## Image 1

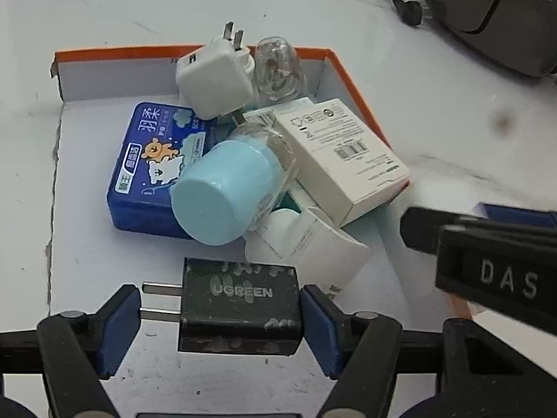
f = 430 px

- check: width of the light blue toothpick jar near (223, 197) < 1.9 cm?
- no
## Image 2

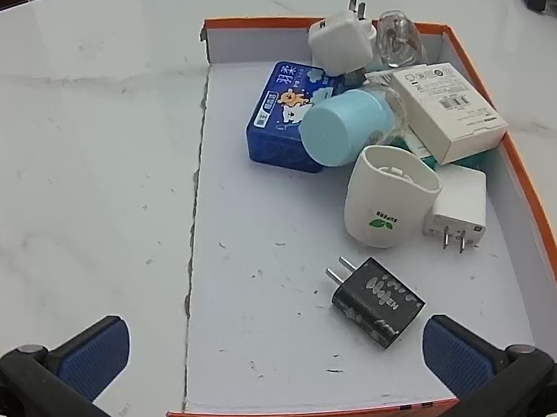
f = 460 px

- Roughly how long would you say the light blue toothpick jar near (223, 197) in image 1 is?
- 6 cm
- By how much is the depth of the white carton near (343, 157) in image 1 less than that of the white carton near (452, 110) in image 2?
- 5 cm
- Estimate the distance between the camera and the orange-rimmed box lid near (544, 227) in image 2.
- 26 cm
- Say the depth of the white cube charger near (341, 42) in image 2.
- 32 cm
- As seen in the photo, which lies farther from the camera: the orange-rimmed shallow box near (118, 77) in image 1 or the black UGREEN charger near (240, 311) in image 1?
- the orange-rimmed shallow box
